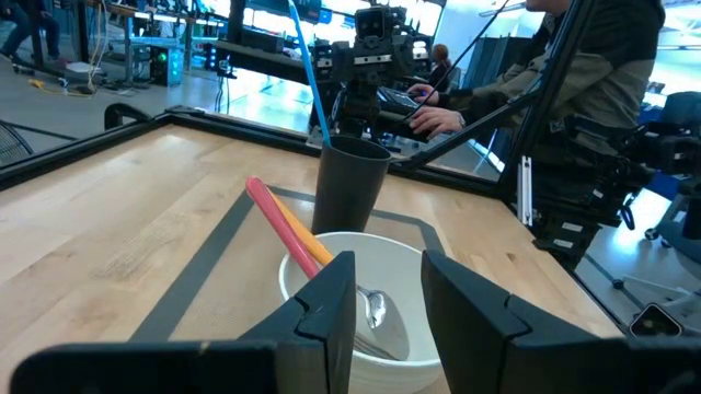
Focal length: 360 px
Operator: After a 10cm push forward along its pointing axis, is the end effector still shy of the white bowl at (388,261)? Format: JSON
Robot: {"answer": true}
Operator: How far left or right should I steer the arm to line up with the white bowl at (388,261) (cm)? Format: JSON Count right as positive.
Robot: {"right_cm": 2.2}
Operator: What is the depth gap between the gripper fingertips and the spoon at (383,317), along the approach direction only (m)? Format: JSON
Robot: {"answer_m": 0.139}
